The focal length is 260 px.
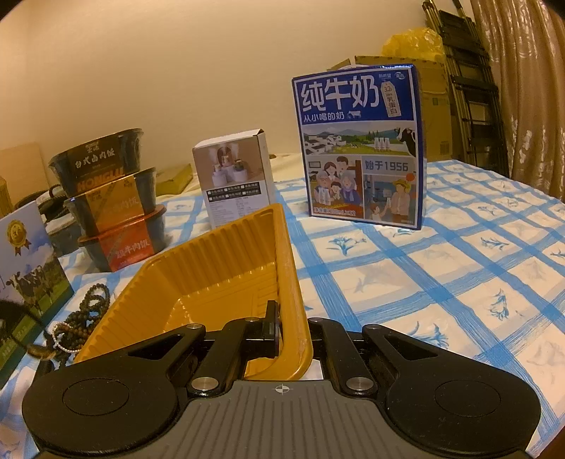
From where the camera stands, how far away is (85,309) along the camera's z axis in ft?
1.067

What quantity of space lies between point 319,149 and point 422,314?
34.0cm

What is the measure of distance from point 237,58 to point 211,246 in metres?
1.176

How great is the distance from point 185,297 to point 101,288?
0.691ft

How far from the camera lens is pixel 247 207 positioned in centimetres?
52.0

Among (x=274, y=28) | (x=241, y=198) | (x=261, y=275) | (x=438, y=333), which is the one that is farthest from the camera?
(x=274, y=28)

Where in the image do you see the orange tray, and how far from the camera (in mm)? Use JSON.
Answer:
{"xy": [212, 268], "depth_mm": 319}

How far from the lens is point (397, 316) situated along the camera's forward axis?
252 mm

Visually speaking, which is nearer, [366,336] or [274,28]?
[366,336]

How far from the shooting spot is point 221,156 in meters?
0.474

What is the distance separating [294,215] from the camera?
0.553 meters

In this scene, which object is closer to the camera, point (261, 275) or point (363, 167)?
point (261, 275)

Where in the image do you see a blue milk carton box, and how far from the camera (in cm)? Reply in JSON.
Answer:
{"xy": [360, 145], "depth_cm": 41.3}

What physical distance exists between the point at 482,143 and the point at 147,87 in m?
1.897

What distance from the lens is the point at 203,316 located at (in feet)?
0.883

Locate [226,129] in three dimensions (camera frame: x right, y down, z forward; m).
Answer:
(-0.274, -0.567, 1.195)

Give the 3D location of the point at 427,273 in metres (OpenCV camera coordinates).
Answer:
(0.190, 0.038, 0.305)

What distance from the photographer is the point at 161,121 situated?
111.5 cm

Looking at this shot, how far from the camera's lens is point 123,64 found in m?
0.932

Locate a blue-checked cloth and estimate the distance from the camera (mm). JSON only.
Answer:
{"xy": [441, 268], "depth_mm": 306}
